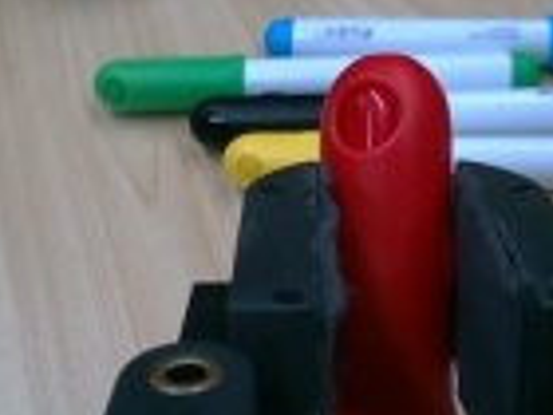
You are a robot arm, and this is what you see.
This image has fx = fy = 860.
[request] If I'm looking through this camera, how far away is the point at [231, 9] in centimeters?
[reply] 30.2 centimeters.
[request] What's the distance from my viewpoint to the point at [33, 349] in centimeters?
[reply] 22.2 centimeters.
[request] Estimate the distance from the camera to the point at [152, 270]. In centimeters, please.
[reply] 23.4 centimeters.
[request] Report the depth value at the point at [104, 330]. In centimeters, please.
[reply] 22.4 centimeters.
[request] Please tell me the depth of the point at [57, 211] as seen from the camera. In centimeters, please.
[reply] 25.0 centimeters.
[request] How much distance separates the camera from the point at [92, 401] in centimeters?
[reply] 21.1 centimeters.
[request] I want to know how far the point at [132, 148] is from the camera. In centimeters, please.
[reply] 26.3 centimeters.
